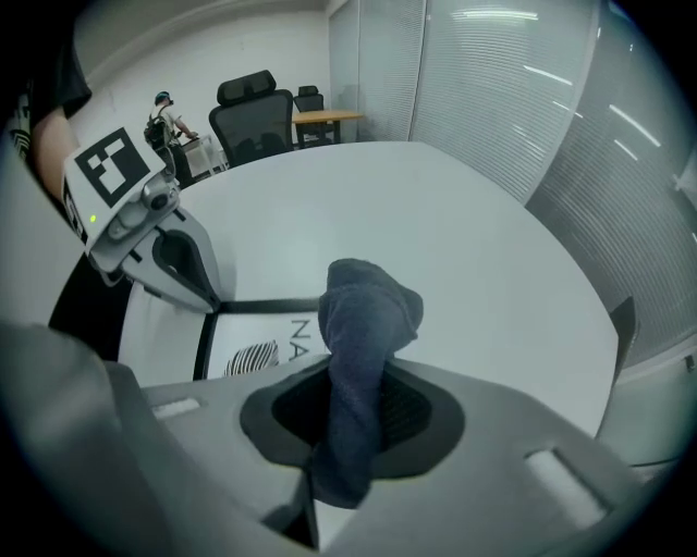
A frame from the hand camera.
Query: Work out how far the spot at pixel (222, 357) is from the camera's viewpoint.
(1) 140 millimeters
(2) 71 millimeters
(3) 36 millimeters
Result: 1
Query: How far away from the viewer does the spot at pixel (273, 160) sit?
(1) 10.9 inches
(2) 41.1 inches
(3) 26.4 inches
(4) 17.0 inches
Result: 4
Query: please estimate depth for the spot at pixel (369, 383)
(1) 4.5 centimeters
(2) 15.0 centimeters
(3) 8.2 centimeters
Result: 3
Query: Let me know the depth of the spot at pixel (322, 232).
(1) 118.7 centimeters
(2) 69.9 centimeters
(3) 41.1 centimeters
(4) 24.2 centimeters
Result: 4
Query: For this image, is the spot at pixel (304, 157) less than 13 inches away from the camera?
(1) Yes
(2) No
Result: 2
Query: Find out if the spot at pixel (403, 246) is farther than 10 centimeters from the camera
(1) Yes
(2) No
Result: 1
